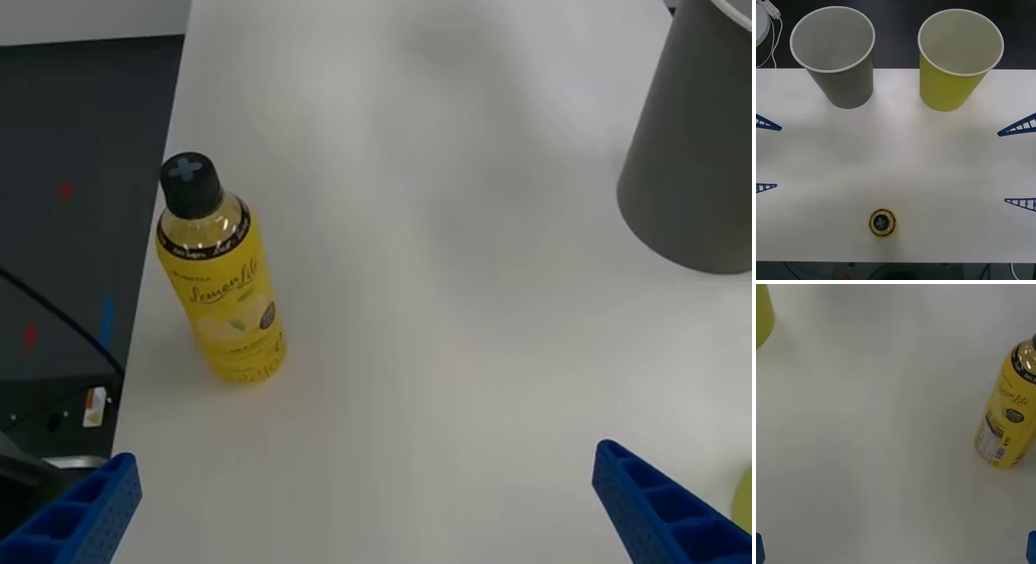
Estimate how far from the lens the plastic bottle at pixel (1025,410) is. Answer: 33 cm
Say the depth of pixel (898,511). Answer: 41 cm
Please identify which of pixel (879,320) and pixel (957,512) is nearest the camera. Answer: pixel (957,512)
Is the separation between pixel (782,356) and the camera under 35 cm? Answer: no
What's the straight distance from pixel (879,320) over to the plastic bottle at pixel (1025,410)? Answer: 32 cm
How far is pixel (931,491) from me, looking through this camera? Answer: 43 cm
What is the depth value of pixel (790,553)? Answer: 39 cm
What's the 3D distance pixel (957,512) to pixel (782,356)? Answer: 34 cm
